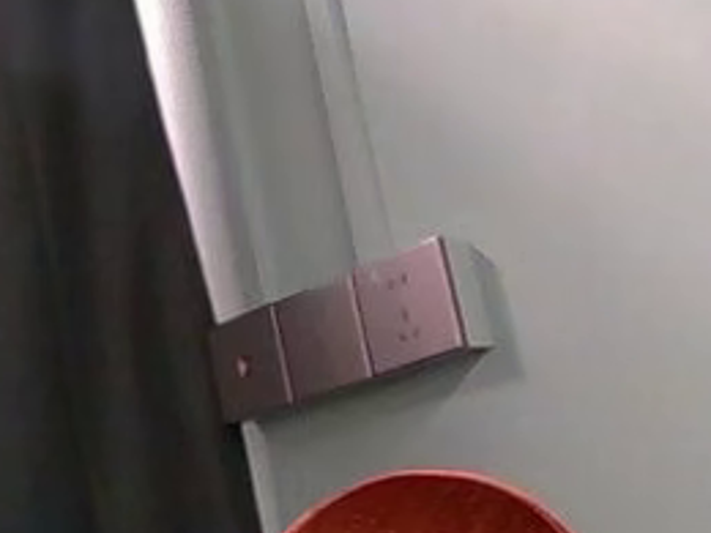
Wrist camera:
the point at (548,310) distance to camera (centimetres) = 77.8
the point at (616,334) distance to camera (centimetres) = 74.6
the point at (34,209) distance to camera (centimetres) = 92.5
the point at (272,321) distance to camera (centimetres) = 89.8
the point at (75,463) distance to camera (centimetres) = 89.0
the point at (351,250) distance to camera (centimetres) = 89.3
